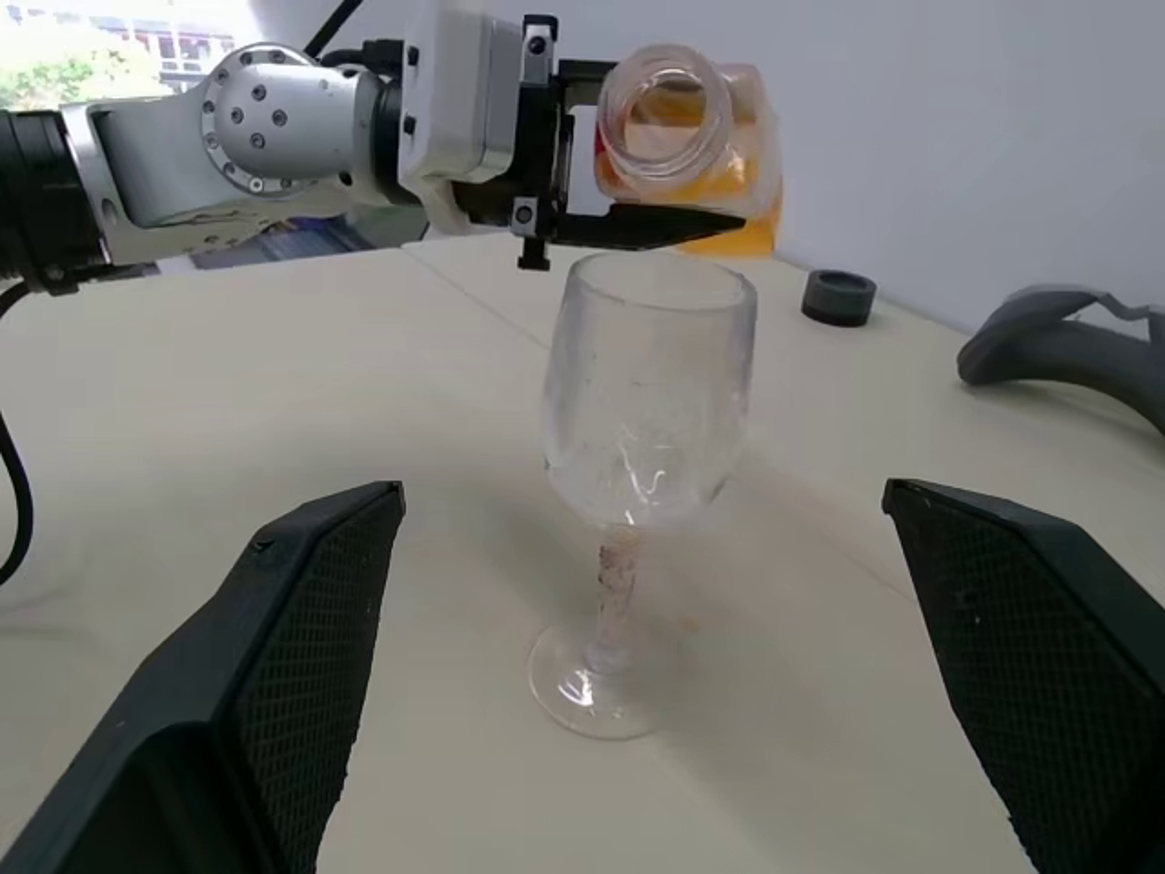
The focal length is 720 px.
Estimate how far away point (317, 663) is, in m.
0.072
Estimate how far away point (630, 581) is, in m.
0.262
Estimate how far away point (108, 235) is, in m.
0.261
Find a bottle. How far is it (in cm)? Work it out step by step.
Location: (685, 132)
Endpoints: (596, 151), (776, 151)
Apparent span = 776 - 596 = 180 px
Actual span ≈ 5.9 cm
Distance = focal length · actual span / apparent span = 720 · 5.9 / 180 = 23.6 cm
